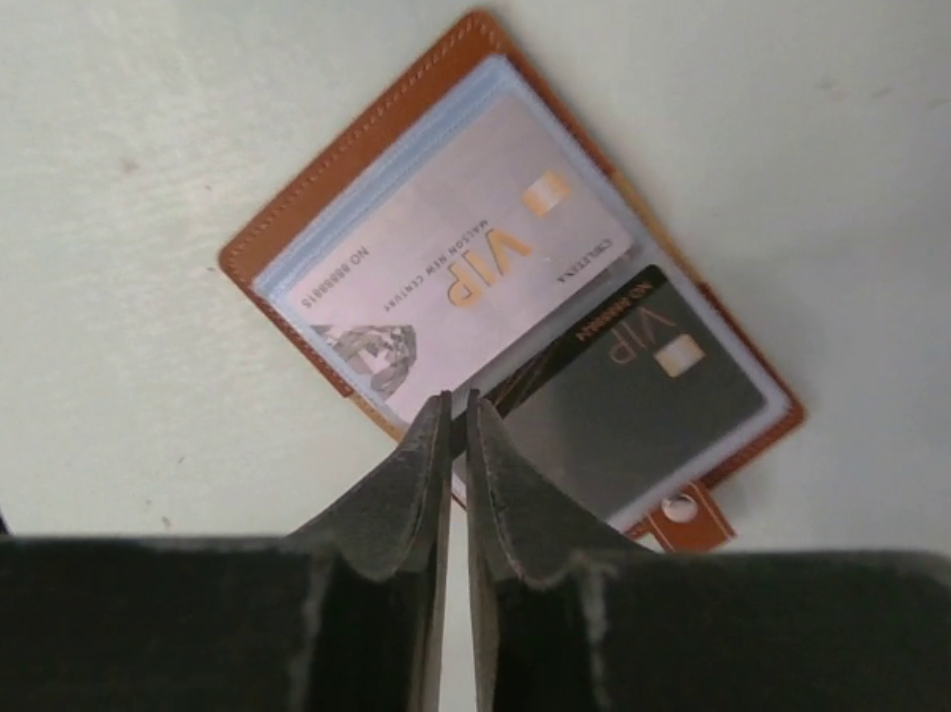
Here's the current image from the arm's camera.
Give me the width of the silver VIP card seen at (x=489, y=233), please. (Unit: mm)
I'd estimate 56 mm.

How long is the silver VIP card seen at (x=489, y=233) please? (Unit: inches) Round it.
It measures roughly 3 in.

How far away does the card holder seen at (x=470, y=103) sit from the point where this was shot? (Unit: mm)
180 mm or so.

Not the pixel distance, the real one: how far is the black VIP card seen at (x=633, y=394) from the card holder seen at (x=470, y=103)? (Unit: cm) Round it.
Close to 9 cm.

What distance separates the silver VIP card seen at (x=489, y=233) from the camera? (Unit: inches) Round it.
It's roughly 7 in from the lens.

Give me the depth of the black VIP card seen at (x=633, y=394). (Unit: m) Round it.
Approximately 0.20 m.

